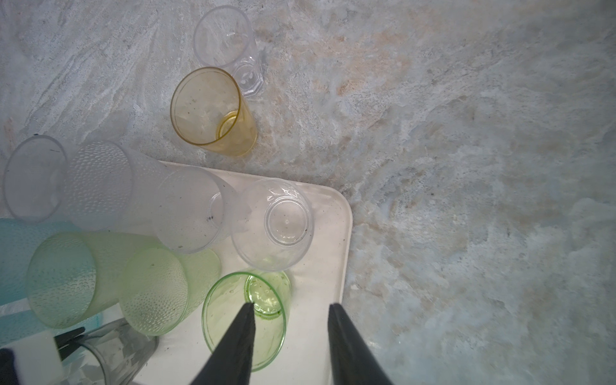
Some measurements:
Trimming one side off the image so that the frosted tumbler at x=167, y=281 is cut out, which side goes, the right or left?

left

Looking at this photo's reflection in a mirror, which side of the picture is the frosted tumbler on, right or left?

right

